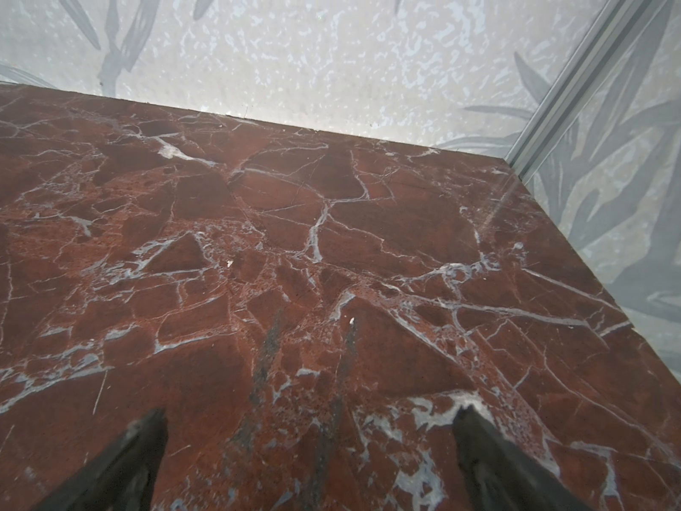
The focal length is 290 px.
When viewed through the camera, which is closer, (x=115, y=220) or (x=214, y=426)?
(x=214, y=426)

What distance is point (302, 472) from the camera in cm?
14.5

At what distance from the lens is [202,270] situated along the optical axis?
208mm

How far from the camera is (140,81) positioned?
36.5cm

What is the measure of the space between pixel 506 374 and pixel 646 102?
337 millimetres

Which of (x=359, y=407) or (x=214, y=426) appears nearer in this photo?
(x=214, y=426)

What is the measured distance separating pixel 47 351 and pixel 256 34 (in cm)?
37.5

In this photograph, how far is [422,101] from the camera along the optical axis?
16.41 inches

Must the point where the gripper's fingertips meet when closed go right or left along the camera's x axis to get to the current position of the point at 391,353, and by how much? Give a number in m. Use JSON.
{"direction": "right", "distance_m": 0.046}

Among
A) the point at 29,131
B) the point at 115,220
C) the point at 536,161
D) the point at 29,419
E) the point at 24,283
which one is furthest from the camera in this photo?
the point at 536,161

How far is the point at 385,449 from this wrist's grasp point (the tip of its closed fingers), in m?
0.093

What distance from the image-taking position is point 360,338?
20.4 cm

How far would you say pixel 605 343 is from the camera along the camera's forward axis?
0.254 metres

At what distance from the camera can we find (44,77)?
1.146 feet

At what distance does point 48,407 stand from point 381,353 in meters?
0.191

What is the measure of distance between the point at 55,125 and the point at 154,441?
14.85 inches

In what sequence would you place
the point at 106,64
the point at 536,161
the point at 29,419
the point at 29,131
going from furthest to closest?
the point at 536,161 > the point at 106,64 > the point at 29,131 > the point at 29,419

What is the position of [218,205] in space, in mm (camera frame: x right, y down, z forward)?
(-115, -44, 257)

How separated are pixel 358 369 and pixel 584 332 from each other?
0.197 meters

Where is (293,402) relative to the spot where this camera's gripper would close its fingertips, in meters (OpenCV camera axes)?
(-0.016, 0.030, 0.072)

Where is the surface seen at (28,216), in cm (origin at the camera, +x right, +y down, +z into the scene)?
(-24.9, -2.9, 20.2)

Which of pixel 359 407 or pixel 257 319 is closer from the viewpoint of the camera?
pixel 359 407

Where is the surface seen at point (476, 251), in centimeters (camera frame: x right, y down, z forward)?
(12.9, -0.3, 29.5)

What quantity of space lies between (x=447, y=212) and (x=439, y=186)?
4.7 centimetres

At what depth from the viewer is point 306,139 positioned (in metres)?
0.370

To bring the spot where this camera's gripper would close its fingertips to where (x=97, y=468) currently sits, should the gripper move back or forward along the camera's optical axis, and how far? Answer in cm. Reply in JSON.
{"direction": "back", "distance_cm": 3.1}

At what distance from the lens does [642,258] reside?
328 millimetres
